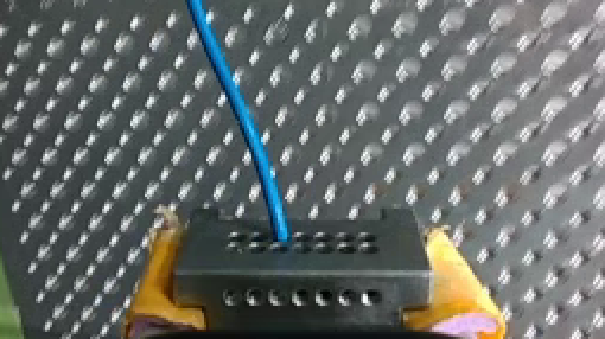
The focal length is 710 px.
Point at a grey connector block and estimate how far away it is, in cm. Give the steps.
Pixel: (338, 278)
Endpoints: (176, 269), (430, 269)
Size in pixels = 430 − 176 = 254 px
Real size ≈ 4.0 cm
Depth = focal length × real size ÷ size in pixels = 710 × 4.0 ÷ 254 = 11.2 cm
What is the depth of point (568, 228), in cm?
31.6
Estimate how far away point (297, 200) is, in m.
0.353
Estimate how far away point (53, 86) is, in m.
0.375
